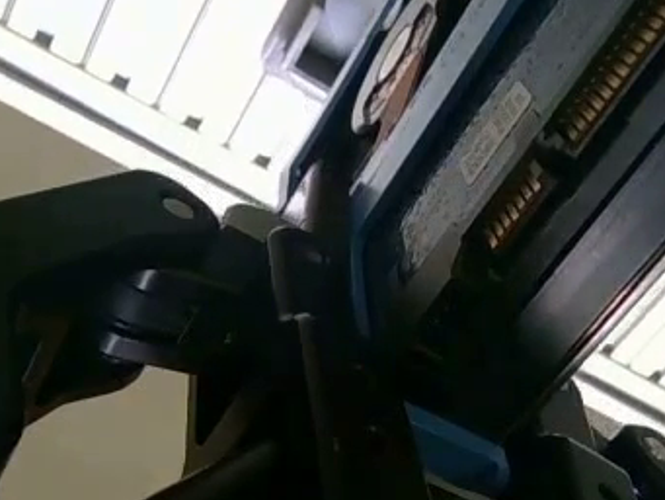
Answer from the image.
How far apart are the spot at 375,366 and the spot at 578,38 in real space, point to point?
roughly 49mm
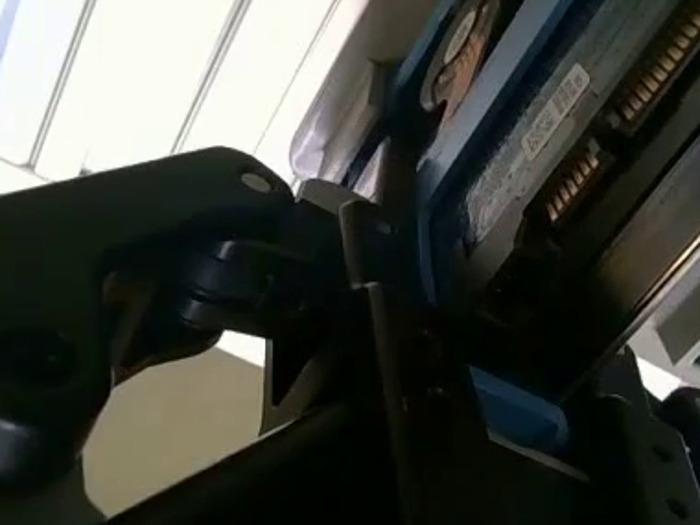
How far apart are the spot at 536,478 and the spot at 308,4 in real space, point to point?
roughly 172mm
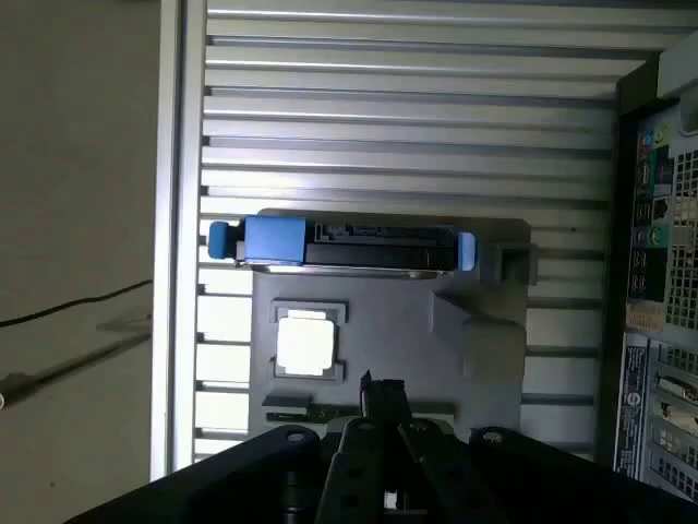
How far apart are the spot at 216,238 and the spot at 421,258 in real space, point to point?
roughly 89mm
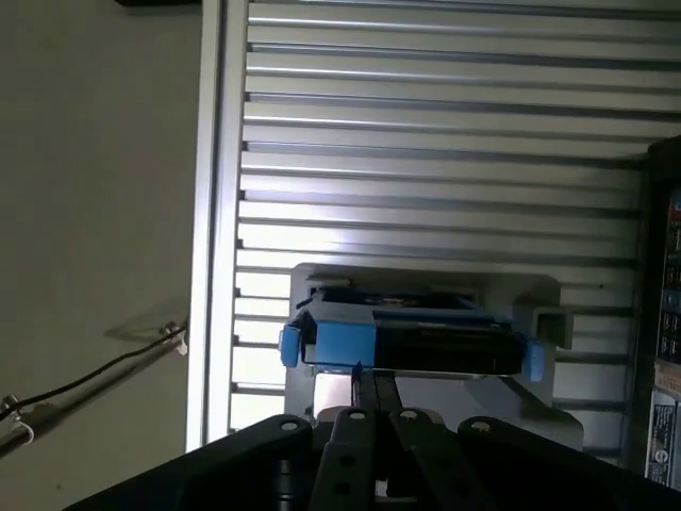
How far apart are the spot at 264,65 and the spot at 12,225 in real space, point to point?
roughly 1152mm
